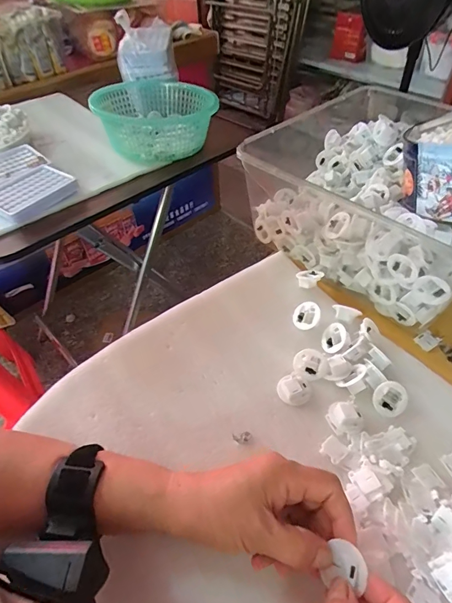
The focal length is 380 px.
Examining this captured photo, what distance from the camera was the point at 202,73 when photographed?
1.25m

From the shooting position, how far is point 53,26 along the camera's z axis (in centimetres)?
107.3

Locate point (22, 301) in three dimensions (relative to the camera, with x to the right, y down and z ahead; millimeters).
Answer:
(-728, -1, 1363)

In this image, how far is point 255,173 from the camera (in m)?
0.48

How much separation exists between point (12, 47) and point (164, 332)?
1091 millimetres

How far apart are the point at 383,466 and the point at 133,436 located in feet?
0.72

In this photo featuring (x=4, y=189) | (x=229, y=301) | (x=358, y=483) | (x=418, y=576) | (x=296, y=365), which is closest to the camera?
(x=418, y=576)

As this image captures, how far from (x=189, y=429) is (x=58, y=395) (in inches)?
5.48

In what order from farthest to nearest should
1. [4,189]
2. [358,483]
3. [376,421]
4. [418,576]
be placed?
[4,189] > [376,421] > [358,483] > [418,576]

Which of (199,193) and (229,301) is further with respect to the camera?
(199,193)

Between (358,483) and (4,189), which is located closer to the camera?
(358,483)

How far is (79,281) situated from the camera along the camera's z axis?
1498 millimetres

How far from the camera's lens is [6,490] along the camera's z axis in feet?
0.93

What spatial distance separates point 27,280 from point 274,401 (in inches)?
48.78

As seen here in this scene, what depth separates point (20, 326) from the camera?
134.1cm

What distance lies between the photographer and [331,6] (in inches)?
80.64

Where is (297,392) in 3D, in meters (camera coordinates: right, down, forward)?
(0.069, 0.088, 0.367)

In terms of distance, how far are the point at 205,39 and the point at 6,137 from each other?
0.81 m

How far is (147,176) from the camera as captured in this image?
72.8 cm

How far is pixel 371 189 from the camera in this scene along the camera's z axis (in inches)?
18.89

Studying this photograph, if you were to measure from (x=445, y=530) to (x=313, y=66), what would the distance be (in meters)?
2.12

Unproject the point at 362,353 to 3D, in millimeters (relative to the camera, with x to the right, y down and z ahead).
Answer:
(140, 53, 390)

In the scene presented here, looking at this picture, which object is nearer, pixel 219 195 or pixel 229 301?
pixel 229 301
